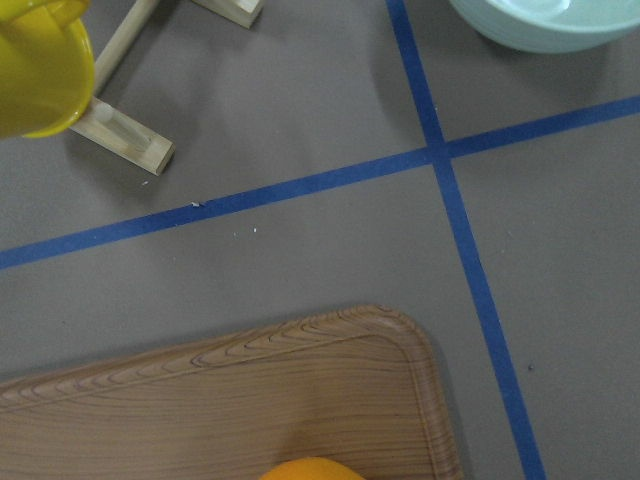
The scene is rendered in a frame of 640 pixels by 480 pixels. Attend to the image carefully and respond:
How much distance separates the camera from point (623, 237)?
0.808 ft

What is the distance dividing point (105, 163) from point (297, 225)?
11.4 cm

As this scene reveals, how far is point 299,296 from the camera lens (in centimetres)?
24.6

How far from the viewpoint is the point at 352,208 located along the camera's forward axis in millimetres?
252

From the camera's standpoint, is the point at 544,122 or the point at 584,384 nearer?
the point at 584,384

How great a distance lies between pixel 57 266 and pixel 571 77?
30.3 cm

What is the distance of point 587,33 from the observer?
0.204 m

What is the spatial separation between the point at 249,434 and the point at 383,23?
0.234 m

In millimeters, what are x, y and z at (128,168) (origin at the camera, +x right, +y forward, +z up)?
(-107, 259, 41)

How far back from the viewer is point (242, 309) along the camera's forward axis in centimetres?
24.6

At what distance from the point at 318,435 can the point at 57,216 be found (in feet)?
0.600

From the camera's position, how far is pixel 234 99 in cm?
26.3

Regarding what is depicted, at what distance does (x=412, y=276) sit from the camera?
24.6cm

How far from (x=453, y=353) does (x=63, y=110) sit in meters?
0.216

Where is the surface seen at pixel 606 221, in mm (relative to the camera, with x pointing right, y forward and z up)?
(153, 248, 11)

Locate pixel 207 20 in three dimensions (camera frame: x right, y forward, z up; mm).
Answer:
(-66, 271, 129)

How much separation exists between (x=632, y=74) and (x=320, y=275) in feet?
0.684

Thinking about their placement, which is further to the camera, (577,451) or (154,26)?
(154,26)

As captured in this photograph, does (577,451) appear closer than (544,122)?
Yes

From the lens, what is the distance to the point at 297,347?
22.9 centimetres

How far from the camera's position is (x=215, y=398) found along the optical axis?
0.743 ft
